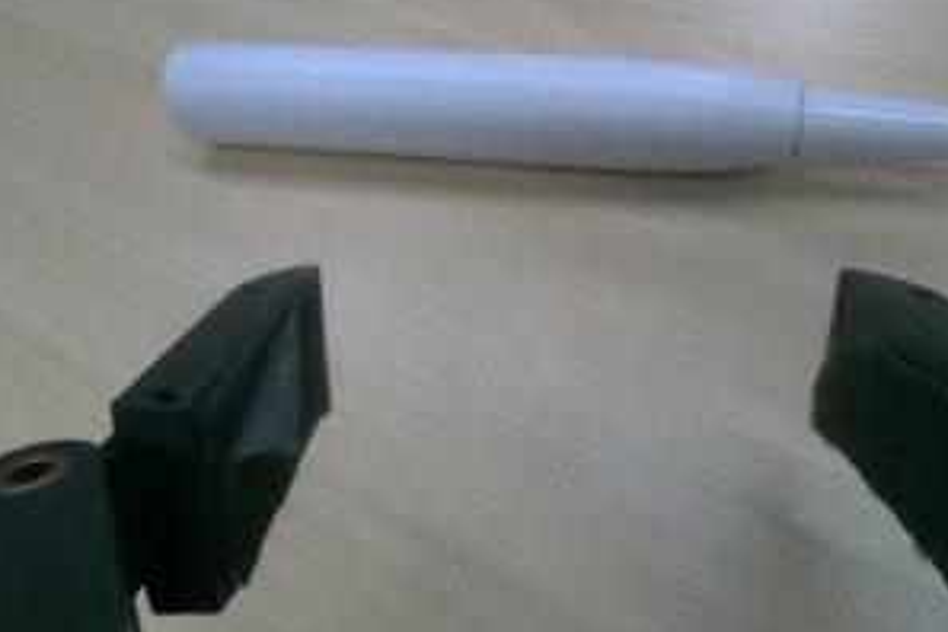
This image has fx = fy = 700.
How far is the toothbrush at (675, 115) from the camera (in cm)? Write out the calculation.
Real size ≈ 2.3 cm
Edge pixels: (672, 170), (678, 64)
Apparent size = √((678 - 672)² + (170 - 64)²) = 106 px
Distance = focal length · real size / apparent size = 700 · 2.3 / 106 = 15.2 cm
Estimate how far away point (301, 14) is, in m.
0.214
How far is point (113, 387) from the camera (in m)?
0.153
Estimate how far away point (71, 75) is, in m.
0.214
